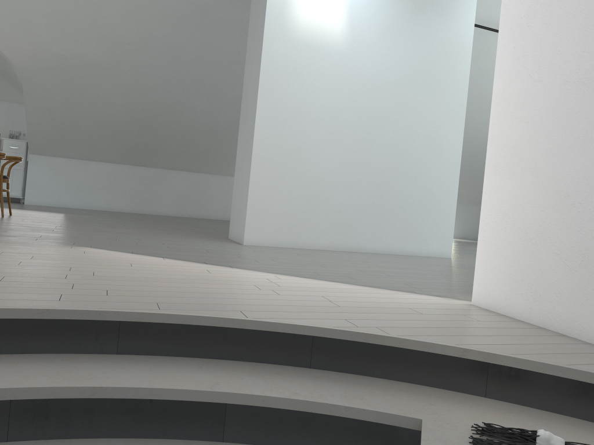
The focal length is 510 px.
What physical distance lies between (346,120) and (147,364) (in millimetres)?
4296

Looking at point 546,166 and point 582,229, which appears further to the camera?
point 546,166

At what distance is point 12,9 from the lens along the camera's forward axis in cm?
691

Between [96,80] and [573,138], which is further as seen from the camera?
[96,80]

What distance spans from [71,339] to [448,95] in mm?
5386

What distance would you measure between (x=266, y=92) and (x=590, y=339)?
3997 millimetres

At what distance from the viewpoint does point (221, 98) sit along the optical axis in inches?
344

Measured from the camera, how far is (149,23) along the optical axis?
7.36 m

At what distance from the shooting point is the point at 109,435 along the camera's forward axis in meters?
1.72

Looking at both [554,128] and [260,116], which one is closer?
[554,128]

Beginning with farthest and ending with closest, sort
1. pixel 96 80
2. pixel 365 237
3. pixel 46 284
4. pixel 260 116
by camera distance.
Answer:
pixel 96 80 > pixel 365 237 > pixel 260 116 > pixel 46 284

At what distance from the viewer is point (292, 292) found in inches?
112

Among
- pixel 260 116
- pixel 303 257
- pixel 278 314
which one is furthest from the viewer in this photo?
pixel 260 116

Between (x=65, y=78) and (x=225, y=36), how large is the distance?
259cm

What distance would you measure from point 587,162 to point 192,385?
1995 mm

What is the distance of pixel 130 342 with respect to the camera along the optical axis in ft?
6.74

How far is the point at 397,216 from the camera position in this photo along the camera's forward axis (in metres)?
6.08

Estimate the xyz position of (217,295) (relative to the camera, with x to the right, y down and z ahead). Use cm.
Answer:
(-40, 44, 256)

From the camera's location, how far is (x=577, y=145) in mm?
2447

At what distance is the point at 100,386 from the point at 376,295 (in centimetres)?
174

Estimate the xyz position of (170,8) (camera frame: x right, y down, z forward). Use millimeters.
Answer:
(-1767, -2786, 7202)

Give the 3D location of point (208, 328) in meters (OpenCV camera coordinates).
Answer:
(-0.36, 0.50, 2.10)

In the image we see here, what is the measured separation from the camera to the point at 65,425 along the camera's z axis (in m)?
1.68
